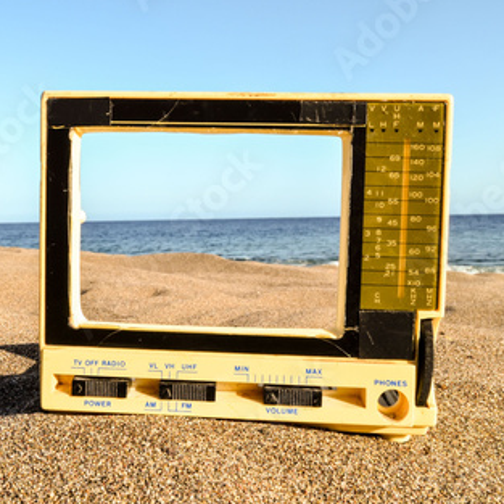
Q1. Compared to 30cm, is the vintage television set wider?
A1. Nope

